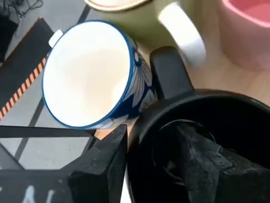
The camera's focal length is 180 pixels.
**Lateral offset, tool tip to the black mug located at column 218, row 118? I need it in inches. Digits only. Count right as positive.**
+1.8

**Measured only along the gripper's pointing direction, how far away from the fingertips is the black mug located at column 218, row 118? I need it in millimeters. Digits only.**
15

